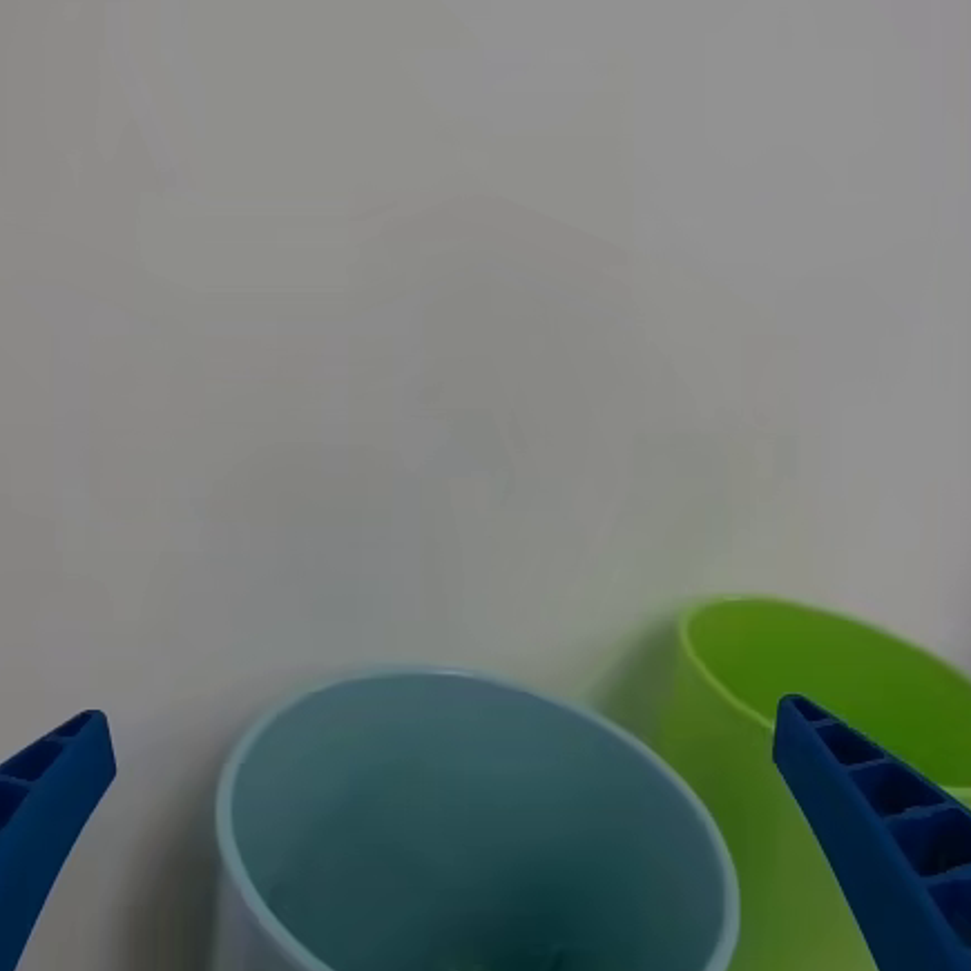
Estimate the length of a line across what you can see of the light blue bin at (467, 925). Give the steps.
Physical span ≈ 14.7 cm
Edge pixels: (217, 924), (727, 964)
Apparent span = √((727 − 217)² + (964 − 924)²) = 512 px
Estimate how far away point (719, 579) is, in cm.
49.3
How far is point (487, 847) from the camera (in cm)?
37.0
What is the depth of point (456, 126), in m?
0.284
